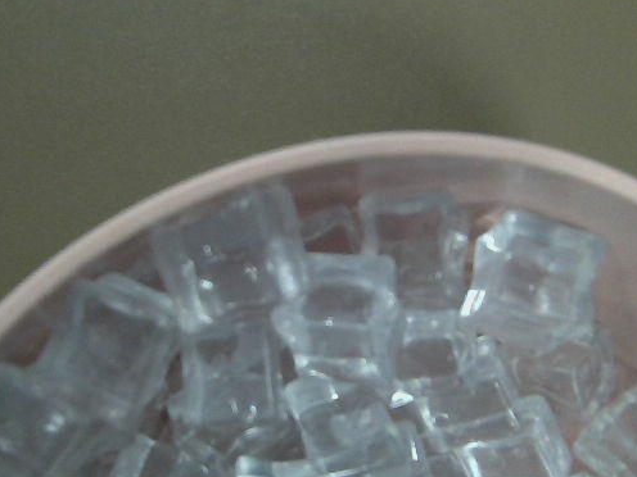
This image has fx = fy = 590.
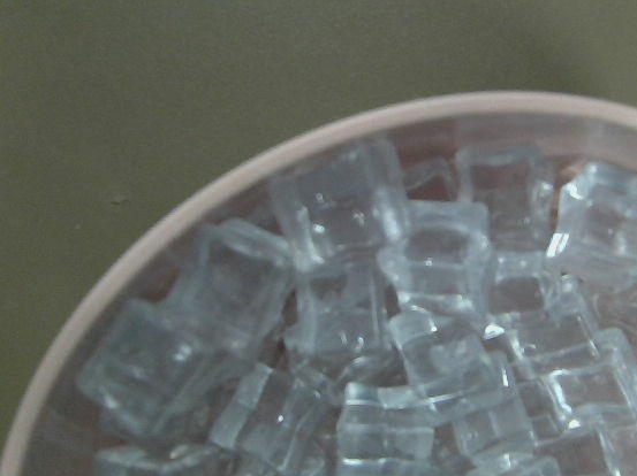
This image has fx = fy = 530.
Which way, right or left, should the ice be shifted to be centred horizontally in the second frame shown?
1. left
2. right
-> 1
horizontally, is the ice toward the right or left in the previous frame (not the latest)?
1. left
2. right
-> 2
